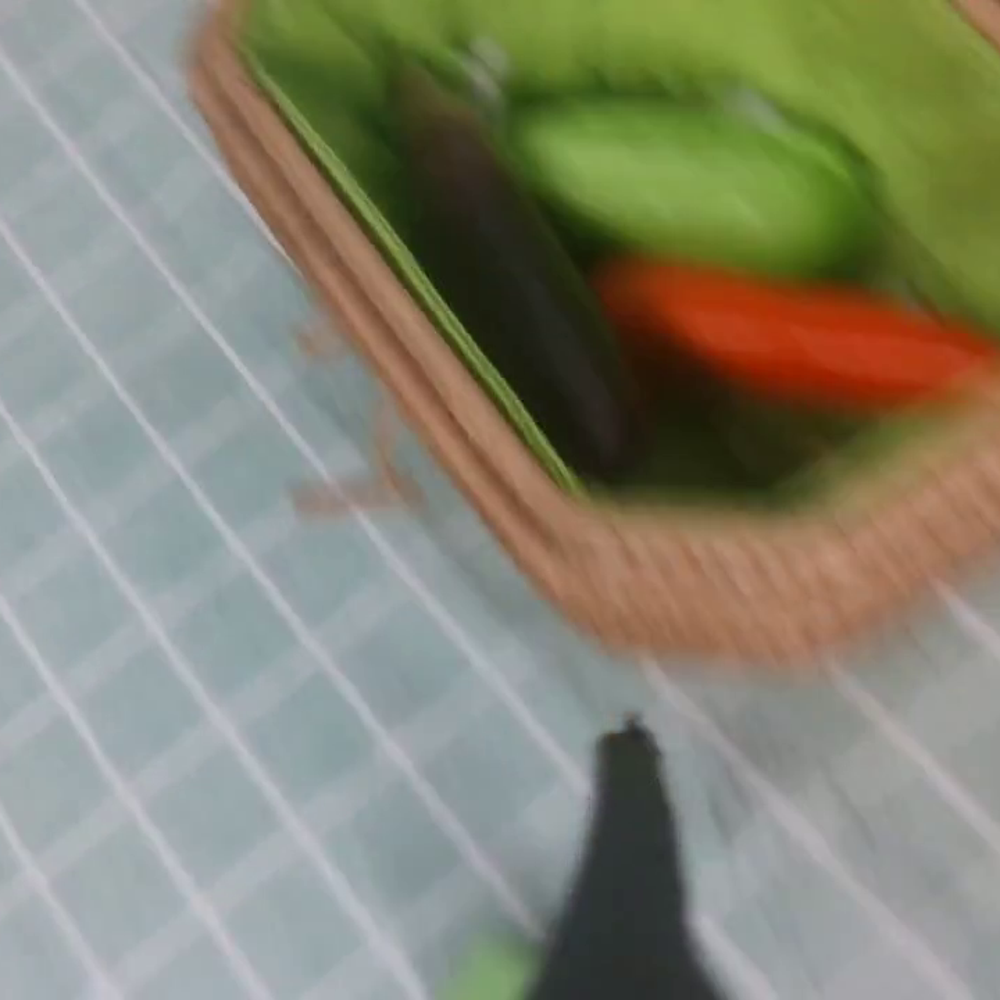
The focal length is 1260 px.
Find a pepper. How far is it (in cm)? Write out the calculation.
Location: (832, 349)
Endpoints: (793, 402), (811, 288)
Apparent size = √((811 - 793)² + (402 - 288)²) = 115 px
Real size ≈ 3.0 cm
Depth = focal length · real size / apparent size = 1260 · 3.0 / 115 = 32.9 cm
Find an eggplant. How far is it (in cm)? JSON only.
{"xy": [493, 259], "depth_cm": 34.5}
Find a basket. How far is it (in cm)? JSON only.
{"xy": [721, 585], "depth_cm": 27.1}
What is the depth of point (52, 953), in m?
0.42
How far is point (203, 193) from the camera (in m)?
0.48
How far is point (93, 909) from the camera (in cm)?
42.1
